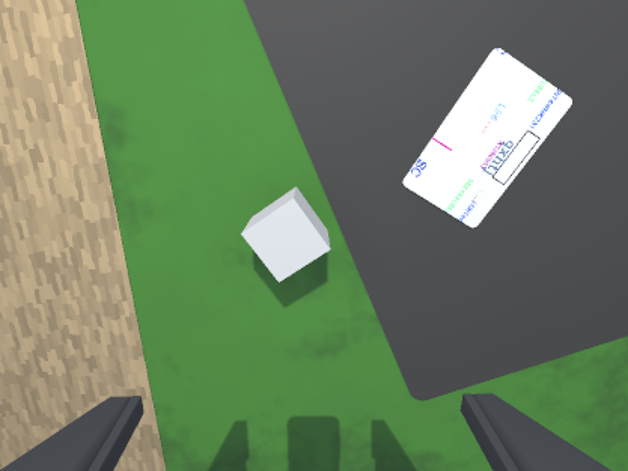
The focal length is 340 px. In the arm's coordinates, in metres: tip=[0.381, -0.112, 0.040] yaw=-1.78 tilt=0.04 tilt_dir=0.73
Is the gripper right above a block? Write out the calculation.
Block: pixel (286, 235)
Spot straight below the gripper: (307, 263)
Error right in the picture ~ -0.010 m
Error up in the picture ~ 0.015 m
Picture right, in the arm's axes = (cos(yaw), sin(yaw)) = (cos(-1.78), sin(-1.78)) = (-0.208, -0.978)
Picture up, in the arm's axes = (-sin(yaw), cos(yaw)) = (0.978, -0.208)
Move = error right * picture right + error up * picture up = -0.010 * (-0.208, -0.978) + 0.015 * (0.978, -0.208) = (0.017, 0.007) m
Goal = tip + move = (0.381, -0.112) + (0.017, 0.007) = (0.398, -0.105) m
Length of the move = sqrt(0.017**2 + 0.007**2) = 0.018 m
Lined up (within 0.02 m)? 0.018 < 0.02, so yes
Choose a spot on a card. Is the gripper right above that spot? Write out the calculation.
Card: pixel (487, 139)
Spot straight below the gripper: (307, 263)
Error right in the picture ~ 0.101 m
Error up in the picture ~ 0.062 m
Picture right, in the arm's axes = (cos(yaw), sin(yaw)) = (cos(-1.78), sin(-1.78)) = (-0.208, -0.978)
Picture up, in the arm's axes = (-sin(yaw), cos(yaw)) = (0.978, -0.208)
Move = error right * picture right + error up * picture up = 0.101 * (-0.208, -0.978) + 0.062 * (0.978, -0.208) = (0.040, -0.112) m
Goal = tip + move = (0.381, -0.112) + (0.040, -0.112) = (0.421, -0.224) m
Length of the move = sqrt(0.040**2 + (-0.112)**2) = 0.119 m
Lined up (within 0.02 m)? 0.119 >= 0.02, so no
